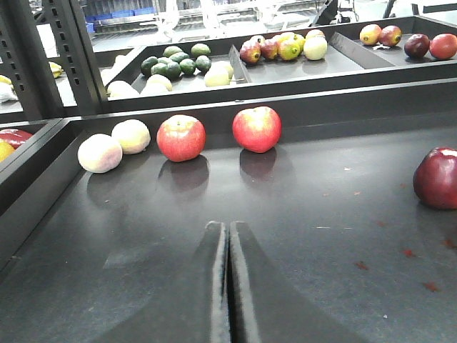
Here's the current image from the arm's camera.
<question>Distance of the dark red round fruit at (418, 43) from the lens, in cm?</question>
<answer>The depth of the dark red round fruit at (418, 43) is 113.9 cm.</answer>
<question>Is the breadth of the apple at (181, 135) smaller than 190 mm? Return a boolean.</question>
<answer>true</answer>
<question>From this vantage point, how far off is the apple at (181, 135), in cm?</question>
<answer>Along the camera's viewing axis, the apple at (181, 135) is 68.6 cm out.</answer>
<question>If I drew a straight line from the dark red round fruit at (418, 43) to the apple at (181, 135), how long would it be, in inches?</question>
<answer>A string stretched from the dark red round fruit at (418, 43) to the apple at (181, 135) would measure 35.2 in.</answer>
